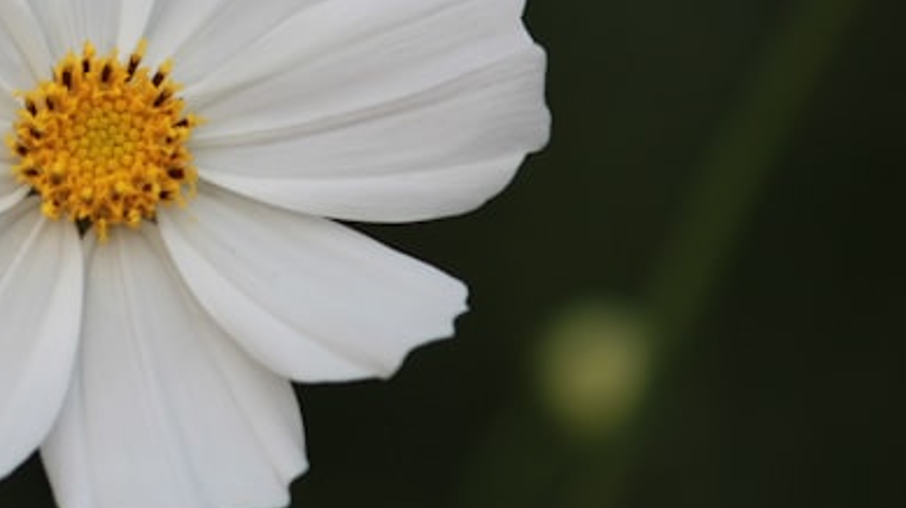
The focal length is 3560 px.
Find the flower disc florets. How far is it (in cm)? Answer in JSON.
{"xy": [105, 140], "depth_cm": 28.3}
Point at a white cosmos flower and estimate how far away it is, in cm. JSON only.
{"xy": [96, 115], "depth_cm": 28.1}
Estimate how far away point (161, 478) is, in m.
0.266
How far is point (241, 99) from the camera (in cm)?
28.8
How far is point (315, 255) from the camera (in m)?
0.281
